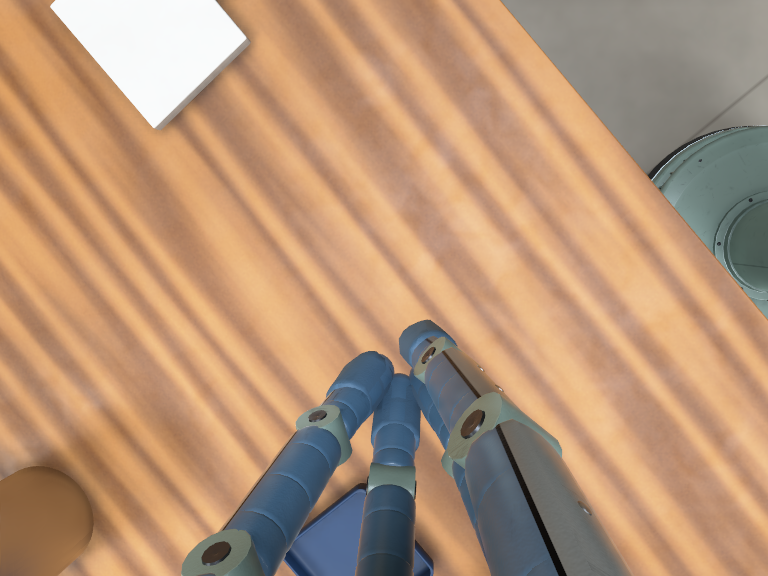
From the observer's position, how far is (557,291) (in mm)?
549

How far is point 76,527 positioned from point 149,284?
27.2cm

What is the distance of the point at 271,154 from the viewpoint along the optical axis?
564 millimetres

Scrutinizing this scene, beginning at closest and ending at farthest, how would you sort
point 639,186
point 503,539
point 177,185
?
1. point 503,539
2. point 639,186
3. point 177,185

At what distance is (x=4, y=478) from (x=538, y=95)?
0.688 meters

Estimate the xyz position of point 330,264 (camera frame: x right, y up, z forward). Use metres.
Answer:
(-0.055, 0.024, 0.569)

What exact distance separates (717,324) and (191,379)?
53.5cm

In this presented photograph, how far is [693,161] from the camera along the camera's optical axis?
100.9cm

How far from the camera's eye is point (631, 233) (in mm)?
537

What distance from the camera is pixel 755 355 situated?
537mm

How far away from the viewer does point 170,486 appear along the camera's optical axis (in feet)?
2.007

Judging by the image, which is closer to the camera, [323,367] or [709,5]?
[323,367]

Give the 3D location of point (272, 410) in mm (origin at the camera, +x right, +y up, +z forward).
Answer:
(-118, -130, 591)

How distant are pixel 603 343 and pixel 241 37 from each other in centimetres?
46.3

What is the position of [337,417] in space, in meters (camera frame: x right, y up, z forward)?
(-0.012, -0.034, 0.146)

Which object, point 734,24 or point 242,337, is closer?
point 242,337

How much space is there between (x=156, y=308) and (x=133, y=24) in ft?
0.934

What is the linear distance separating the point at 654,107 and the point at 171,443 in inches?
47.42

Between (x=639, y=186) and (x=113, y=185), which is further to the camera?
(x=113, y=185)

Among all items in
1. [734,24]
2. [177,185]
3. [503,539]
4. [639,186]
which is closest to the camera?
[503,539]

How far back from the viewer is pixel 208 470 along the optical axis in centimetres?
60.5

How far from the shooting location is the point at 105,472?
61.8cm

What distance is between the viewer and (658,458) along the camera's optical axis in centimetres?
55.6
